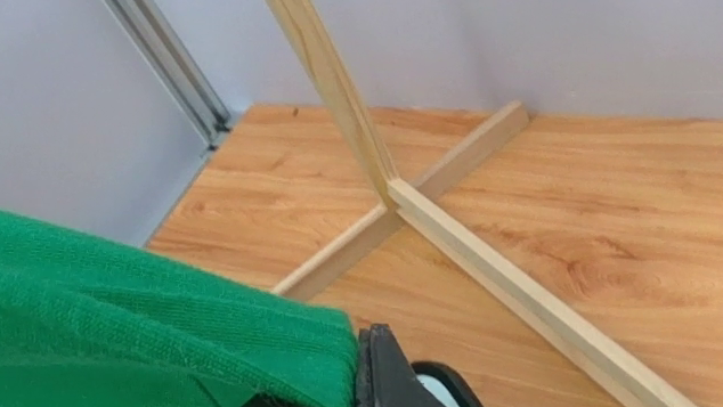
Which of the surface at [25, 303] or the surface at [331, 162] is the shorter distance from the camera?
[a] the surface at [25, 303]
[b] the surface at [331, 162]
-> a
What depth would a depth sensor at the camera report for the surface at [619, 237]?
[a] 52.3 centimetres
[b] 24.5 centimetres
[c] 111.9 centimetres
-> a
How far is the surface at [619, 237] located from the surface at [331, 162]?
[a] 65.7 centimetres
[b] 43.8 centimetres
[c] 29.2 centimetres
-> c
Estimate the camera's range to the surface at [435, 344].
[a] 212.2 centimetres
[b] 52.0 centimetres
[c] 105.1 centimetres
-> b
